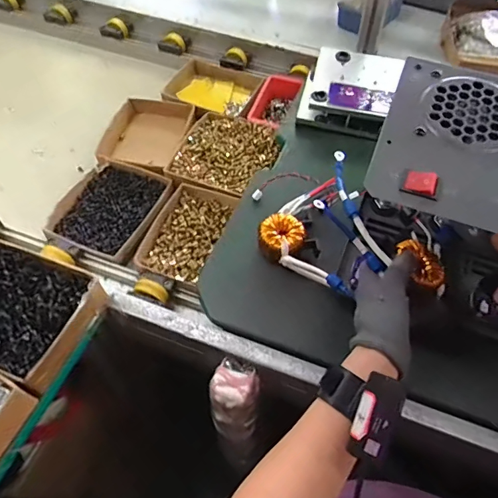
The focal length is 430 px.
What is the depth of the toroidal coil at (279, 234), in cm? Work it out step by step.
Endpoints: (257, 235), (307, 234)
Actual size ≈ 6.6 cm
Size in pixels = sqrt((307 - 257)^2 + (235 - 234)^2) = 50 px
Distance = focal length * actual size / size in pixels = 430 * 6.6 / 50 = 56.8 cm
